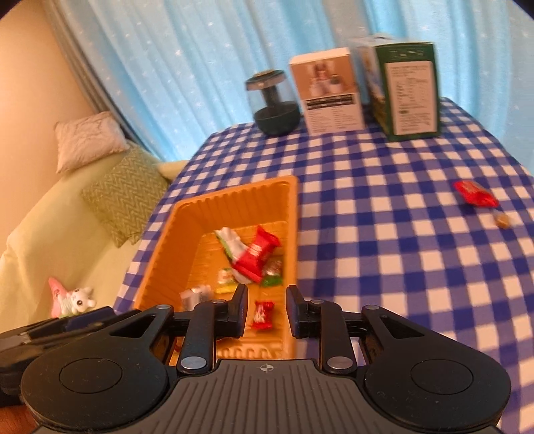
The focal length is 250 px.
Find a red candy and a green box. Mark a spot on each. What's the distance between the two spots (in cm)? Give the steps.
Red candy: at (251, 264), depth ~ 31.6 cm
Green box: at (401, 72), depth ~ 33.2 cm
Difference across the image ~ 41.7 cm
Depth difference = 33.2 - 31.6 = 1.6 cm
Distance = sqrt(difference across the image**2 + depth difference**2) = sqrt(41.7**2 + 1.6**2) = 41.7 cm
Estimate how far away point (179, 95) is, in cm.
100.0
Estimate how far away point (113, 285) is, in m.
0.960
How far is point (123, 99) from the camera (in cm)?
108.7
